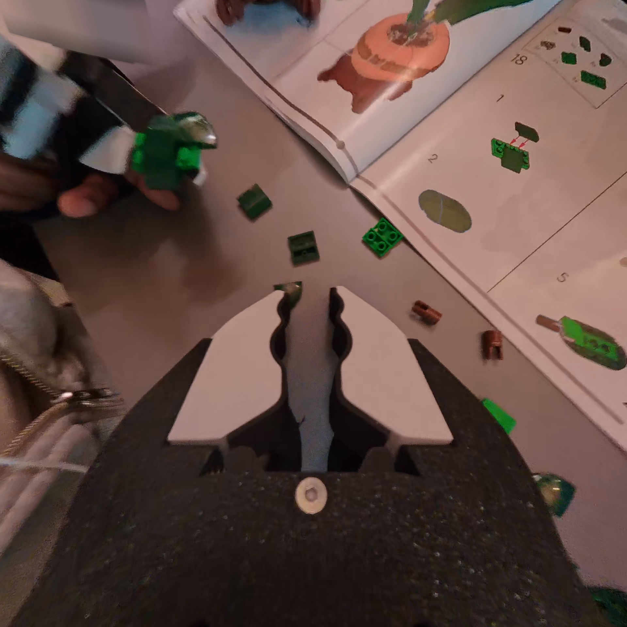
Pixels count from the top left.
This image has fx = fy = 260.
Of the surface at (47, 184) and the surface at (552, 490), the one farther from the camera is the surface at (47, 184).
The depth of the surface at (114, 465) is 5.7 cm.
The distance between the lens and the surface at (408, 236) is 14.8 cm.
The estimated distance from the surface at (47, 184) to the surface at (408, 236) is 20.0 cm.
